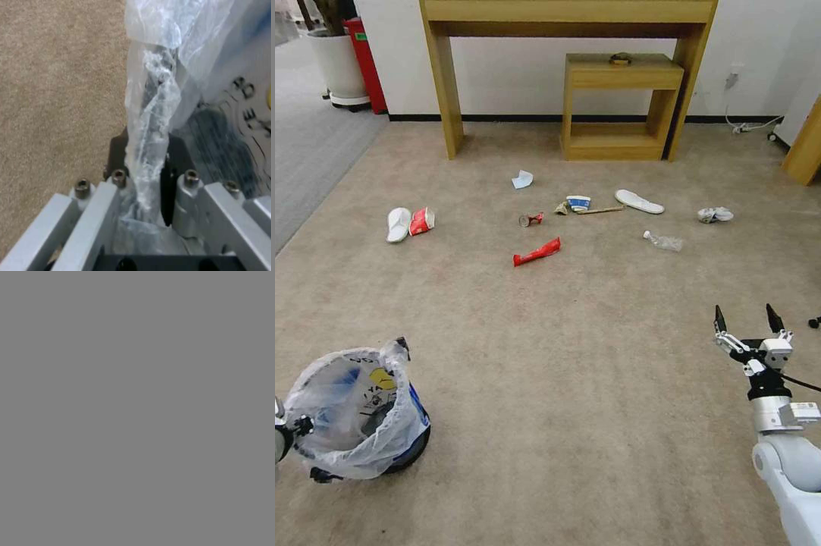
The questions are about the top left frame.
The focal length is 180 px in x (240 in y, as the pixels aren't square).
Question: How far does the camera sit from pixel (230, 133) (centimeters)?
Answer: 30.0 centimetres.

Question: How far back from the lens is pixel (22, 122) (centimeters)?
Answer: 30.6 centimetres.

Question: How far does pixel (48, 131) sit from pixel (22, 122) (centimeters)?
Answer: 4.5 centimetres.

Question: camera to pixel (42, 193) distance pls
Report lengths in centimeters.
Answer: 29.4 centimetres.

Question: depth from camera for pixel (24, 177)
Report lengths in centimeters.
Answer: 29.3 centimetres.

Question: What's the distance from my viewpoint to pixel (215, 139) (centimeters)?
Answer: 31.4 centimetres.

